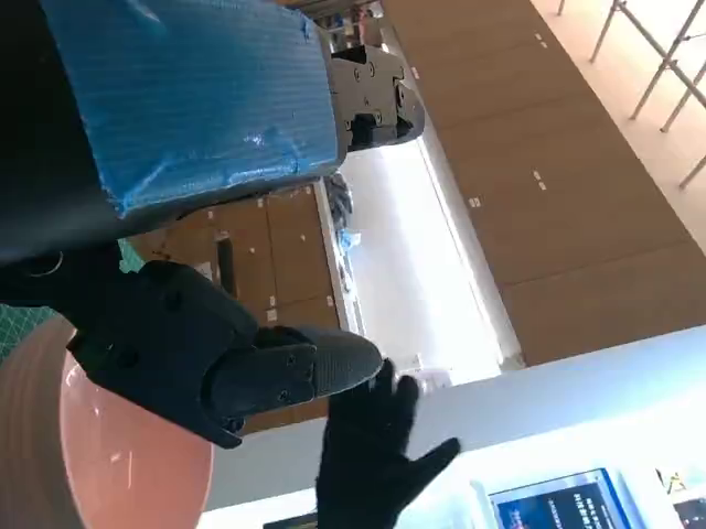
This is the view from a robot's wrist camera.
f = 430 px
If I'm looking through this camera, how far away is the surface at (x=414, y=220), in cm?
224.6 cm
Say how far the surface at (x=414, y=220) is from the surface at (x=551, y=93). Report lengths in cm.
95.1 cm
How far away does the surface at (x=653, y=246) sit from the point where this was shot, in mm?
1682 mm
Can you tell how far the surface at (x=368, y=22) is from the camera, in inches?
134.6 in
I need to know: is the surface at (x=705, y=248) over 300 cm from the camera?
nope
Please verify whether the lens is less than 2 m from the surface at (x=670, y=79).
nope
